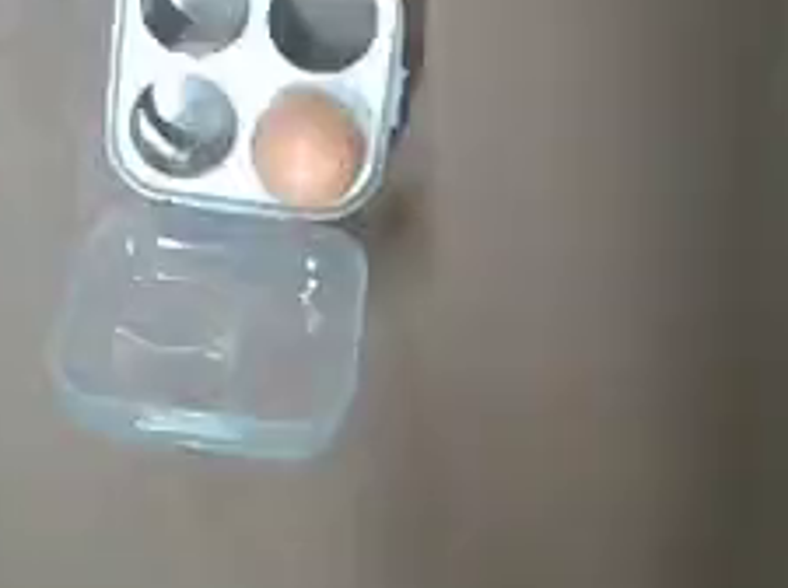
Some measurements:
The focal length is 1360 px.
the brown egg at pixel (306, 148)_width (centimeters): 4
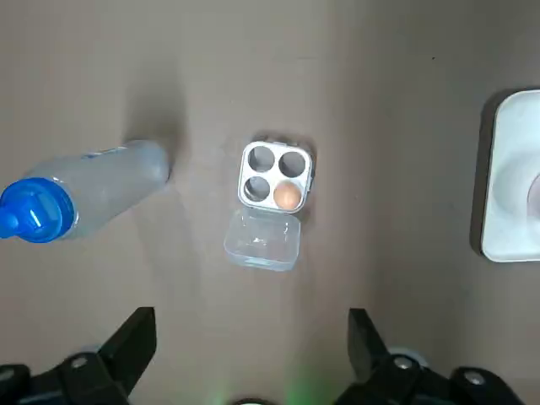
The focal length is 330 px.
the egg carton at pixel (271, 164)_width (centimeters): 11
